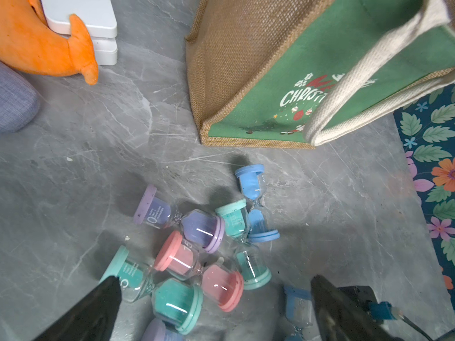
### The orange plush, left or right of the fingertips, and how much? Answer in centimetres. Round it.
left 19 cm

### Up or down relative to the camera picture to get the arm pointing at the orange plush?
up

